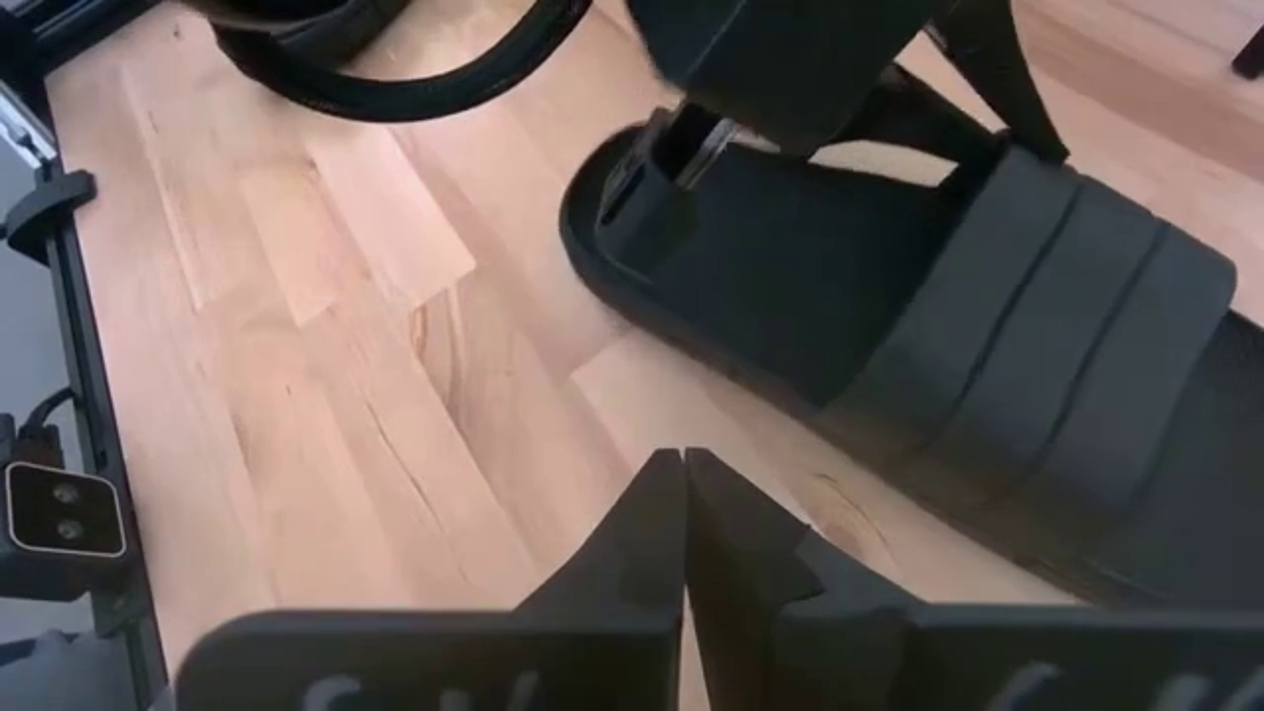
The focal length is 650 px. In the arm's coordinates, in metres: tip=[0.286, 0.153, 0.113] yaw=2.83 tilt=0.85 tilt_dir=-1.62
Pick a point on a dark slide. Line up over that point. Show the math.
Dark slide: pixel (980, 322)
Going straight down, the gripper lands at: (769, 572)
Error right in the picture ≈ 0.068 m
Error up in the picture ≈ 0.056 m
Picture right, in the arm's axes = (cos(yaw), sin(yaw)) = (cos(2.83), sin(2.83)) = (-0.952, 0.307)
Picture up, in the arm's axes = (-sin(yaw), cos(yaw)) = (-0.307, -0.952)
Move = error right × picture right + error up × picture up = 0.068 × (-0.952, 0.307) + 0.056 × (-0.307, -0.952) = (-0.082, -0.032) m
New position = tip + move = (0.286, 0.153) + (-0.082, -0.032) = (0.204, 0.121) m
Distance to move = √((-0.082)² + (-0.032)²) = 0.088 m
Lined up to begin with (within 0.02 m)? 0.088 ≥ 0.02, so no
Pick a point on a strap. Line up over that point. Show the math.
Strap: pixel (883, 417)
Going straight down, the gripper lands at: (769, 572)
Error right in the picture ≈ 0.041 m
Error up in the picture ≈ 0.034 m
Picture right, in the arm's axes = (cos(yaw), sin(yaw)) = (cos(2.83), sin(2.83)) = (-0.952, 0.307)
Picture up, in the arm's axes = (-sin(yaw), cos(yaw)) = (-0.307, -0.952)
Move = error right × picture right + error up × picture up = 0.041 × (-0.952, 0.307) + 0.034 × (-0.307, -0.952) = (-0.049, -0.020) m
New position = tip + move = (0.286, 0.153) + (-0.049, -0.020) = (0.237, 0.133) m
Distance to move = √((-0.049)² + (-0.020)²) = 0.053 m
Lined up to begin with (within 0.02 m)? 0.053 ≥ 0.02, so no
